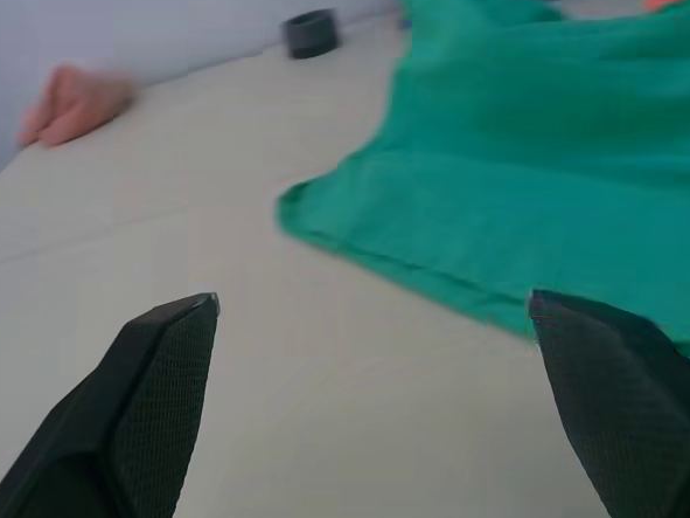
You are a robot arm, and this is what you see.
The distance between the lens and pixel (152, 329) is 7.4cm.
The camera is separated from pixel (117, 122) by 52.4cm.
Pixel (134, 517) lies at a distance from pixel (152, 329) of about 2.7cm.
A string stretched from pixel (183, 371) to pixel (378, 230) would measure 15.9cm.
The distance between the lens and pixel (570, 297) is 9.2cm.
Of pixel (378, 230) and pixel (134, 517), the one with the larger depth is pixel (378, 230).
